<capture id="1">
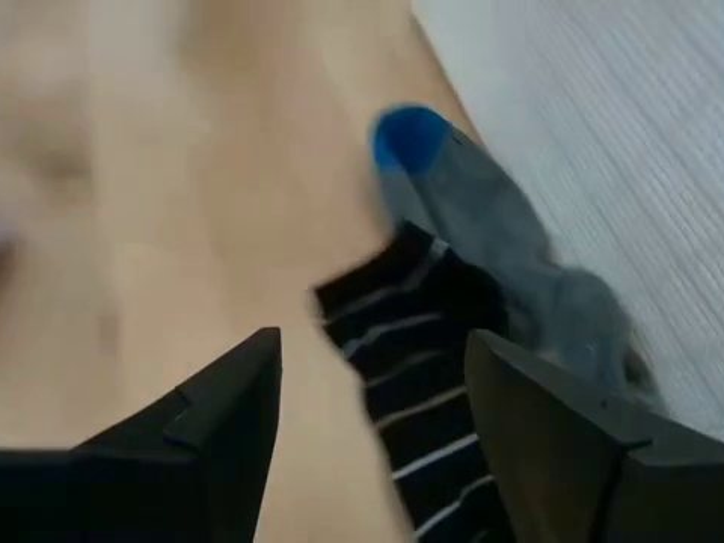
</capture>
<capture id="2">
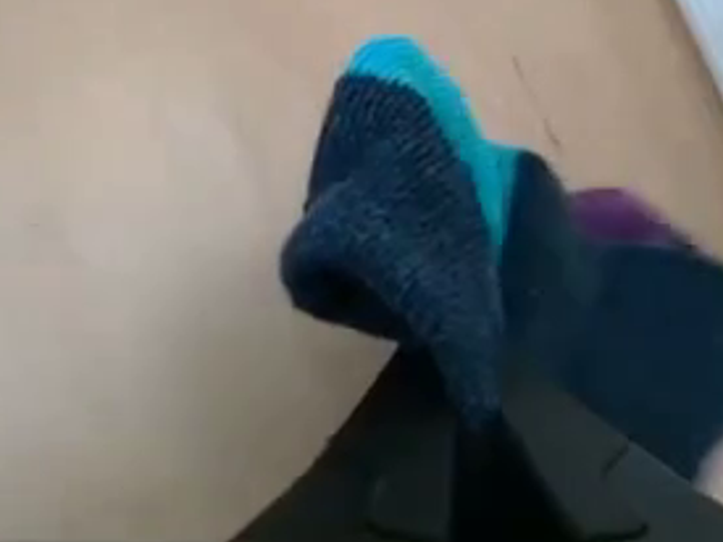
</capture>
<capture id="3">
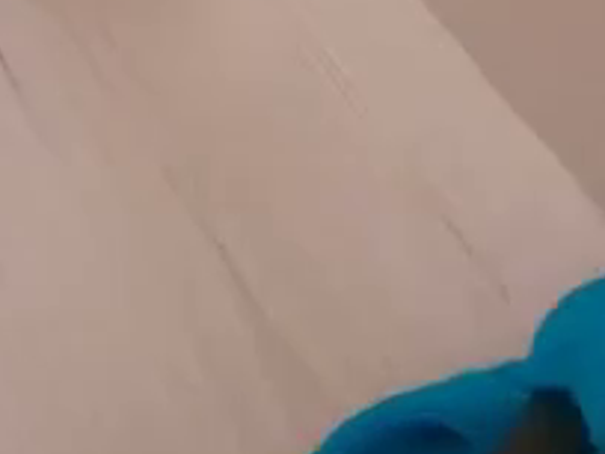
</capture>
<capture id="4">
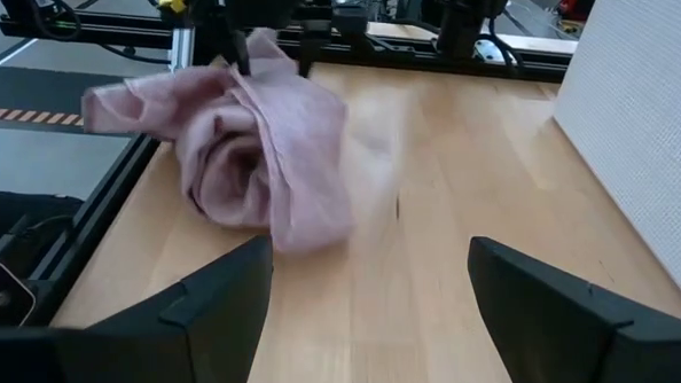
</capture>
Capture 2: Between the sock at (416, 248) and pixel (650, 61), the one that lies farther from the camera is pixel (650, 61).
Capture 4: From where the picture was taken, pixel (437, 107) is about 472 mm away.
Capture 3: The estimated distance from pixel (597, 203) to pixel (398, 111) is 34 mm.
